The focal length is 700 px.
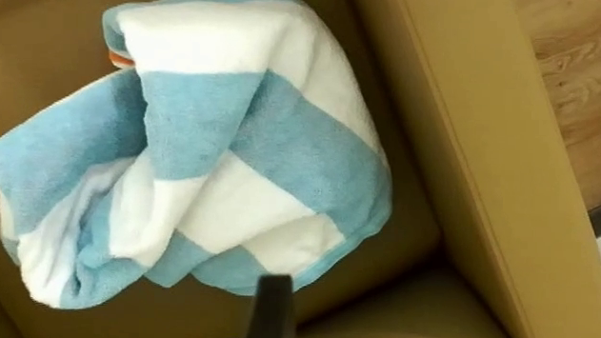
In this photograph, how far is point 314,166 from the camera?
760mm

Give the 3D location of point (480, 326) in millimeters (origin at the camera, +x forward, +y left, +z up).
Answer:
(769, -205, -179)

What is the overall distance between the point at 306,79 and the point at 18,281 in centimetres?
44.1

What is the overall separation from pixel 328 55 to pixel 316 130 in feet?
0.26

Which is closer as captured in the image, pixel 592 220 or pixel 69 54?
pixel 69 54

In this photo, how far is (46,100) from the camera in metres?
0.83

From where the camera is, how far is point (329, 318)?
3.088 feet

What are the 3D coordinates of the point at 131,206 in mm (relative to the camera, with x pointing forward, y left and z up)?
(663, 155, -36)

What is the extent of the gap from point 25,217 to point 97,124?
4.42 inches

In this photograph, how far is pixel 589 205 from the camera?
140.1 centimetres

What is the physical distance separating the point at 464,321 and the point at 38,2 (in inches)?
23.88

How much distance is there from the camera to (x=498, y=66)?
624 millimetres

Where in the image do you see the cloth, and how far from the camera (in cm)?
[220, 140], 67.4 cm

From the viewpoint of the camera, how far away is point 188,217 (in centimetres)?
72.3

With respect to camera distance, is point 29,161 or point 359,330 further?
point 359,330

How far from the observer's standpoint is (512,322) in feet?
2.28

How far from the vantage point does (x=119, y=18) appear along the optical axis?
0.69 m
